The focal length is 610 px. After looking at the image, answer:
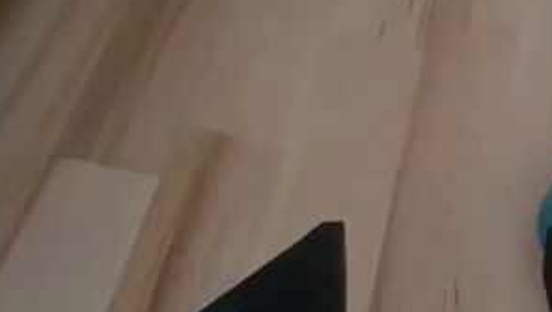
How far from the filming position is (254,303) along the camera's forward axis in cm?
7.5

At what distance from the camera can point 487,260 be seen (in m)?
0.232

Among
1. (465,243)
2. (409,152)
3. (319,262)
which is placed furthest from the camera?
(409,152)

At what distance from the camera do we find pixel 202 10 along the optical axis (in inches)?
11.74

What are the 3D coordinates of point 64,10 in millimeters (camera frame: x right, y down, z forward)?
(-95, -67, 302)

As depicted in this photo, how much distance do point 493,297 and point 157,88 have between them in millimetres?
168

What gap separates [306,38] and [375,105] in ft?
0.158

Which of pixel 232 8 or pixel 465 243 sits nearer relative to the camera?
pixel 465 243

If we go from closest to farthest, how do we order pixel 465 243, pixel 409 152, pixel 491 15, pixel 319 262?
pixel 319 262 < pixel 465 243 < pixel 409 152 < pixel 491 15

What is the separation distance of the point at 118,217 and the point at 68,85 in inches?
2.70

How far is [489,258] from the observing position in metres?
0.232

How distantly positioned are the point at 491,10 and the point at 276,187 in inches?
5.58

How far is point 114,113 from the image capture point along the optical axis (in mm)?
275

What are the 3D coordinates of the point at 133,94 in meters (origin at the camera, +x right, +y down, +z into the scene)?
(-0.060, -0.027, 0.278)

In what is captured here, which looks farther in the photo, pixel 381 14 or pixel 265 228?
pixel 381 14

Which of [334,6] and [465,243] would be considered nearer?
[465,243]

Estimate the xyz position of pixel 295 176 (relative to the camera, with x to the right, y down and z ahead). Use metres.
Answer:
(0.009, 0.009, 0.255)

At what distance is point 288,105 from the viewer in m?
0.271

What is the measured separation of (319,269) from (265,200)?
16.6 centimetres

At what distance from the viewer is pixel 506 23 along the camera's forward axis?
285 millimetres

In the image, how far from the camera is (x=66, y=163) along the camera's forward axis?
0.870 feet

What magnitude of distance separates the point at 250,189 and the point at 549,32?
6.48 inches

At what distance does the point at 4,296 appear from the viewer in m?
0.242
